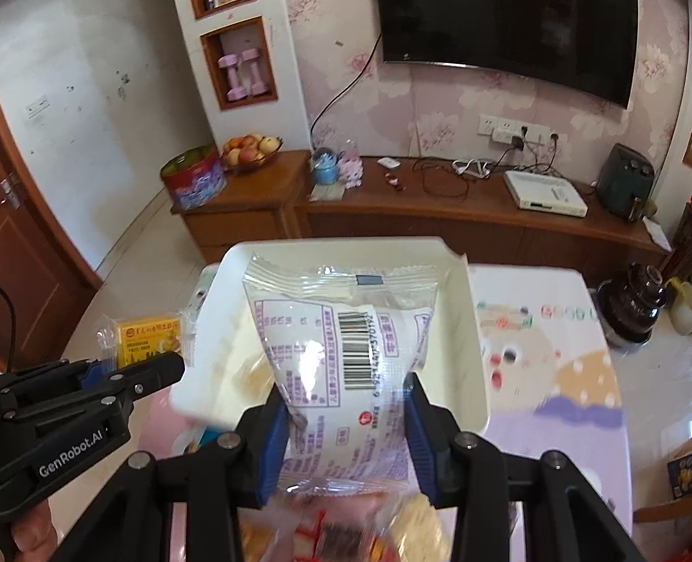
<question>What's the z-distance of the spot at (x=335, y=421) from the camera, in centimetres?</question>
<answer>9.6 centimetres.</answer>
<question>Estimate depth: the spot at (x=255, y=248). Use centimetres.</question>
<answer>41.4 centimetres.</answer>
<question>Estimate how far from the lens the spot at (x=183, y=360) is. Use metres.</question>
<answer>0.154 metres.</answer>
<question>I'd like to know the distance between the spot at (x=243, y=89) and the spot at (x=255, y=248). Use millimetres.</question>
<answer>1100 millimetres.</answer>
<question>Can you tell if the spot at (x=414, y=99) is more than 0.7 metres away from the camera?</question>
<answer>Yes.</answer>
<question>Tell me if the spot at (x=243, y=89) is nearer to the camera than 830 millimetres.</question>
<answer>No.</answer>
